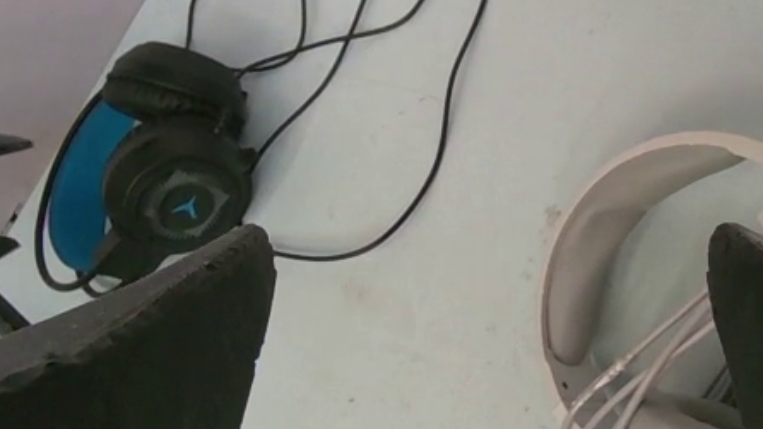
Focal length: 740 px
fingertip plane to the earcup near (168, 82) (mm):
289
the earcup near (168, 82) horizontal offset from tool tip (mm; use signs: + is right):
-228
